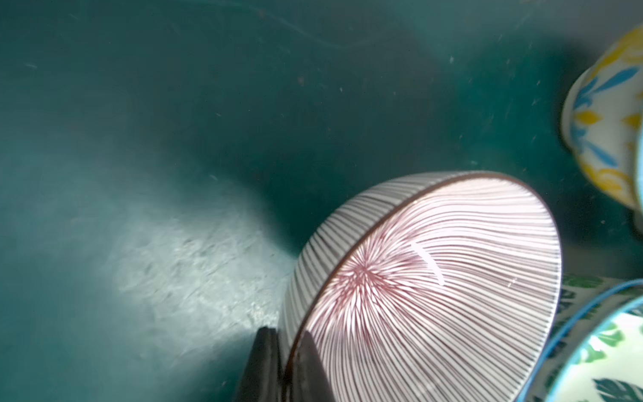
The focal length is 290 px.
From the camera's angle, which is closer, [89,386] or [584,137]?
[89,386]

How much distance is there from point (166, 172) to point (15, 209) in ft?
0.207

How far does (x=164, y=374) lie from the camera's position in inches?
6.00

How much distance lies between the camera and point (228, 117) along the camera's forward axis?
13.0cm

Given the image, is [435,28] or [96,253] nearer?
[96,253]

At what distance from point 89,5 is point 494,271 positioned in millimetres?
196

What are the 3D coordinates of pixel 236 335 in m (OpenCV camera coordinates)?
(-0.049, 0.071, 0.162)

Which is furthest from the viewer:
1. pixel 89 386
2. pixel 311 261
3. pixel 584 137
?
pixel 584 137

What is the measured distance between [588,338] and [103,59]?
24.8cm

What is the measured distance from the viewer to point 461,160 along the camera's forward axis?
186 mm

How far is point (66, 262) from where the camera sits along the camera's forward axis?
12.0 cm

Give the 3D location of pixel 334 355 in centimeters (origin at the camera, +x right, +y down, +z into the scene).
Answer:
(0.5, 6.3, 13.2)

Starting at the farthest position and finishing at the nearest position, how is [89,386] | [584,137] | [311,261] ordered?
[584,137] > [89,386] > [311,261]

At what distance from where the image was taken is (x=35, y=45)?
0.314 feet

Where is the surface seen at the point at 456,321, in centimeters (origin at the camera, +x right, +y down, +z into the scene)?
(6.0, 5.1, 14.4)

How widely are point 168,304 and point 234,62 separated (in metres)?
0.118

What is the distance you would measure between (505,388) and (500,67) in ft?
0.509

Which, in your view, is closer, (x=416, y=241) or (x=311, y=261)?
(x=311, y=261)

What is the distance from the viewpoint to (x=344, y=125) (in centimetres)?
15.2

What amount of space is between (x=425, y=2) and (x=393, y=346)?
0.161 metres

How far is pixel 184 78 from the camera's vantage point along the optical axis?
118 millimetres

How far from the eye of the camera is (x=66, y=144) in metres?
0.108

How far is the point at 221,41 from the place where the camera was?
0.120 m
